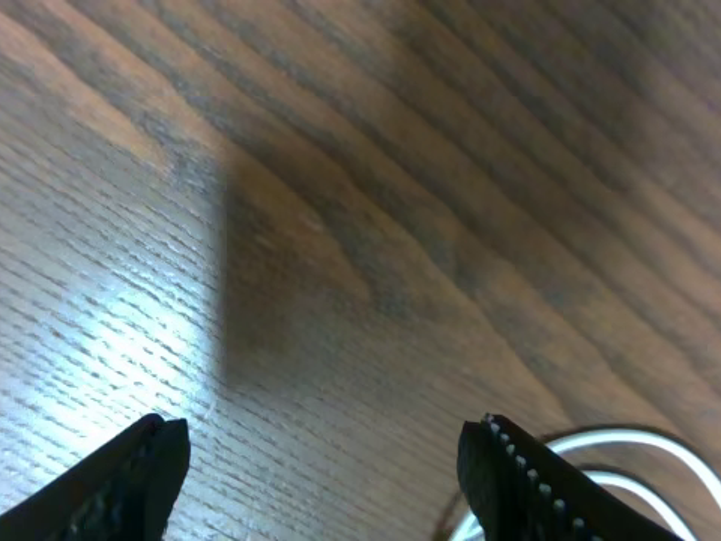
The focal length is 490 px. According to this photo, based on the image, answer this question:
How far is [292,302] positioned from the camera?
128 mm

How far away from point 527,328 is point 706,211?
59 mm

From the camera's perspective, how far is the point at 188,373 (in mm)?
127

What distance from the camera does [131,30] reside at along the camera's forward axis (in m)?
0.110

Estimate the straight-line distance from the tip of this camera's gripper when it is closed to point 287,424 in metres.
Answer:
0.042

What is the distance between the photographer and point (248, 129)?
0.387 ft

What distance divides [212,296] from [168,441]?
0.041 metres

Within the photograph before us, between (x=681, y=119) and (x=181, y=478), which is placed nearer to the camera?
(x=181, y=478)

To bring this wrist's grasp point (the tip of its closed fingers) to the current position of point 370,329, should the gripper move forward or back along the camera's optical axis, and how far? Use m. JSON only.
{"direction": "forward", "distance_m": 0.038}

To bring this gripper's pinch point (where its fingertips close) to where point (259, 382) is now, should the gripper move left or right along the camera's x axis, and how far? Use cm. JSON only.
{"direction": "left", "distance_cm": 2.0}

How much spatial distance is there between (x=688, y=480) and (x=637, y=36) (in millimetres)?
132

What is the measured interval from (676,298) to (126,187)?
153mm

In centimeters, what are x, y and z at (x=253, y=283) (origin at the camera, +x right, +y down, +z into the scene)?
(-2.8, 0.3, 12.5)

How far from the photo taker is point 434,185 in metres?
0.128

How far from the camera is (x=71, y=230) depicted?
116 millimetres

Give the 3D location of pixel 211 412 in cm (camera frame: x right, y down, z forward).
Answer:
(-4.1, 3.9, 13.0)

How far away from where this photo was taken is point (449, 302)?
0.135 meters

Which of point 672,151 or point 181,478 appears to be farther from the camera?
point 672,151

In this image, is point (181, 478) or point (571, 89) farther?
point (571, 89)

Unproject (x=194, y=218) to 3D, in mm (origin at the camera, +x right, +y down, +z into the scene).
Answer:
(-42, -13, 120)

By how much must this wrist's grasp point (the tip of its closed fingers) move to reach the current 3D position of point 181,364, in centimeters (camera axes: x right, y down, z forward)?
(-4.0, -0.9, 3.2)

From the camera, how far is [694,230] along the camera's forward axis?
0.141m

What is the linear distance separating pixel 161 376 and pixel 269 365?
0.095ft

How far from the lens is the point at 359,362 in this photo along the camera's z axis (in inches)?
5.27

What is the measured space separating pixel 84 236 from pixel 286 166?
0.053m
